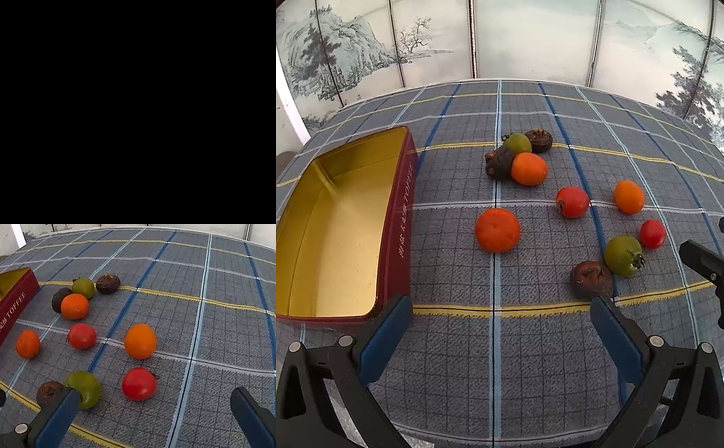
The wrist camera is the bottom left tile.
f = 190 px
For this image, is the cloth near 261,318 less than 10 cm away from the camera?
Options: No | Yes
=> No
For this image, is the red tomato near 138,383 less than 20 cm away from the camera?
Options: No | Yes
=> Yes
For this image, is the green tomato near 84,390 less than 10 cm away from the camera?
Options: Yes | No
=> No
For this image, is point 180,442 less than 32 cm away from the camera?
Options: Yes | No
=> Yes
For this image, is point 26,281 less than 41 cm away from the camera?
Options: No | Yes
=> Yes
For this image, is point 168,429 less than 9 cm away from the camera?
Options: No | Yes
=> No
